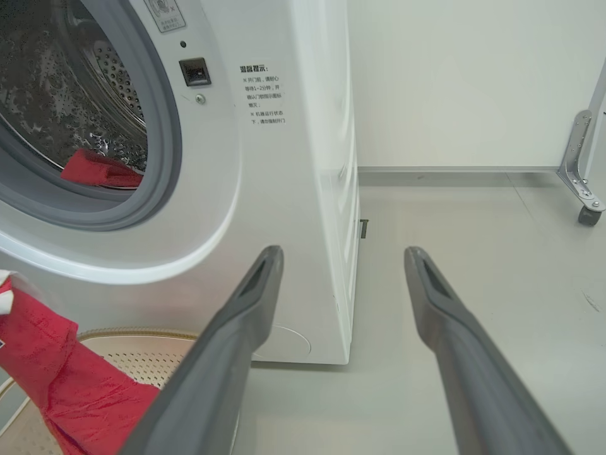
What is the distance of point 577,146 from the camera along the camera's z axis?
2.314ft

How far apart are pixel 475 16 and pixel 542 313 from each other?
0.594 m

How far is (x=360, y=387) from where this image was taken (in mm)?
473

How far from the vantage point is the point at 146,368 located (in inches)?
19.55

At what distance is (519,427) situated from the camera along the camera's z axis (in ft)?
0.160

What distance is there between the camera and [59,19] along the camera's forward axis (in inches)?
21.41

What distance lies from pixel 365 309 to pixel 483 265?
27.6 cm

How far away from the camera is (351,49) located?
0.684 meters

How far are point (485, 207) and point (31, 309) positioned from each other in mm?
872

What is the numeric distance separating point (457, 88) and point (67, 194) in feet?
2.500

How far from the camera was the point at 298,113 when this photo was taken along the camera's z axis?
0.787 ft

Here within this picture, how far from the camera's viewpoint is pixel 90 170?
425mm

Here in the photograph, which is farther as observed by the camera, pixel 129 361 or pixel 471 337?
pixel 129 361

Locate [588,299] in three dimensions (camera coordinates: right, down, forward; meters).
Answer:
(0.528, 0.135, 0.524)

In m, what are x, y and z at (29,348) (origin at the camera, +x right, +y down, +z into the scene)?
(-0.231, 0.103, 0.275)

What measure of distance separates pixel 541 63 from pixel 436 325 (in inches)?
32.04

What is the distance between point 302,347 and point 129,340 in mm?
247

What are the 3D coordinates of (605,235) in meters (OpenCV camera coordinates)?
(0.684, 0.018, 0.636)

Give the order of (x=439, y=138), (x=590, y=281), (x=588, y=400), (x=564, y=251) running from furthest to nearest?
1. (x=439, y=138)
2. (x=564, y=251)
3. (x=590, y=281)
4. (x=588, y=400)

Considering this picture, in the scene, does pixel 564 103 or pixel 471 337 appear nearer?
pixel 471 337

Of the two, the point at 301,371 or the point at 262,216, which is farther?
the point at 301,371

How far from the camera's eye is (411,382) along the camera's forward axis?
1.537 feet

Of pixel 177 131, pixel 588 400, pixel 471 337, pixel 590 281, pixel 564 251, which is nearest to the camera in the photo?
pixel 471 337
